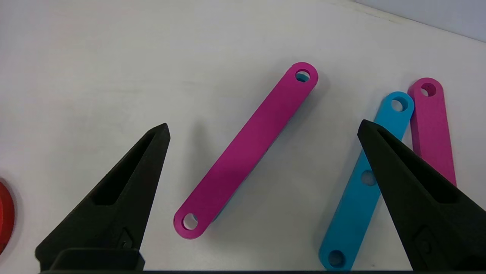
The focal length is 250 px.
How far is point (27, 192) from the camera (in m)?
0.168
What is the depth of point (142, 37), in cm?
18.7
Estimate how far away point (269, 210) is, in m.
0.154
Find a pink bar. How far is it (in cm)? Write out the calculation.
Pixel: (211, 194)
Edges: (180, 234), (312, 66)
Size in the image = √((312 − 180)² + (234 − 66)²) = 214 px
Real size ≈ 13.2 cm
Distance from the camera = focal length × real size ÷ size in the image = 250 × 13.2 ÷ 214 = 15.4 cm
